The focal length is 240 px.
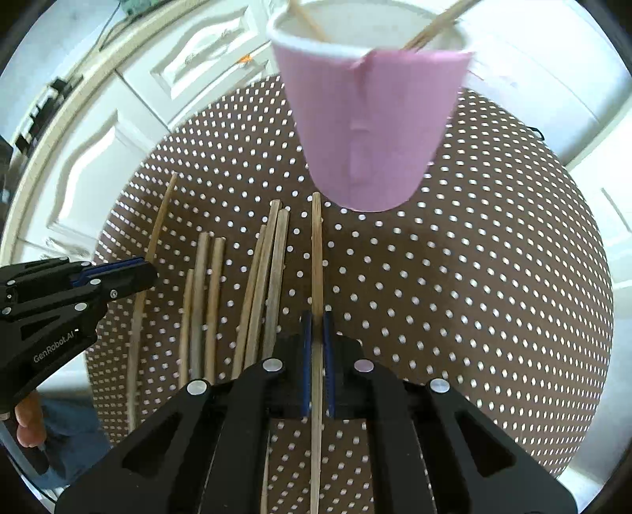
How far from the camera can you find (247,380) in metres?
0.07

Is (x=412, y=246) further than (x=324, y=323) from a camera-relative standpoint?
Yes

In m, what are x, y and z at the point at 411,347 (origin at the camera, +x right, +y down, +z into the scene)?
(0.053, 0.050, 0.123)

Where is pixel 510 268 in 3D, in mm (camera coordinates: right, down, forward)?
(128, 7, 122)

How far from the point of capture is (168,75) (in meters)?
0.33

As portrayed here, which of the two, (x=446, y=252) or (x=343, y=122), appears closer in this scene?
(x=343, y=122)

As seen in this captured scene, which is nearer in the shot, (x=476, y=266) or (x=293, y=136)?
(x=476, y=266)

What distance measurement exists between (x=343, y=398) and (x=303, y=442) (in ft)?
0.28

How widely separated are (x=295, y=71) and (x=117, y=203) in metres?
0.23

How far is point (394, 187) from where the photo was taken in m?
0.12

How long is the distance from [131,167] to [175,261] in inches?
17.96

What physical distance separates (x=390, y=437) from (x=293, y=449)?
4.22 inches

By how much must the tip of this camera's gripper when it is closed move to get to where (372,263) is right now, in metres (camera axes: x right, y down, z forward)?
(0.031, -0.033, 0.007)

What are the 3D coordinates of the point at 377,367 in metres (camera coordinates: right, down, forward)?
(0.021, 0.037, 0.075)

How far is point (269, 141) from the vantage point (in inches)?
6.52

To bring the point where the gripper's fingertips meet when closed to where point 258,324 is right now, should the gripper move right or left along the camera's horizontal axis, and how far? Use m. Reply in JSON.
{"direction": "left", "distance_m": 0.035}

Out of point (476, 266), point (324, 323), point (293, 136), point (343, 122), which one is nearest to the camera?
point (343, 122)

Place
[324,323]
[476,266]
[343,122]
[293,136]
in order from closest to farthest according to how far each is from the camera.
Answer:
[343,122]
[324,323]
[476,266]
[293,136]

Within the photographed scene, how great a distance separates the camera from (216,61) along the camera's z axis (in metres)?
0.40

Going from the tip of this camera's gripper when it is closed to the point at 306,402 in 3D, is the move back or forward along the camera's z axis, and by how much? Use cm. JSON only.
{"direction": "back", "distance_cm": 6.5}

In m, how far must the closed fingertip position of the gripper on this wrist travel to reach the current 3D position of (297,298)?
0.02

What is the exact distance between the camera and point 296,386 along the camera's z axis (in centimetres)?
6.9

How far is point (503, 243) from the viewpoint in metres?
0.13

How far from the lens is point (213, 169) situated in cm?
16.7

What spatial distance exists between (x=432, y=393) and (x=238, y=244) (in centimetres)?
13.5

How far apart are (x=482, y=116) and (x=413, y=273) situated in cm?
16.6

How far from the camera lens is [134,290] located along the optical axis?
0.11 meters
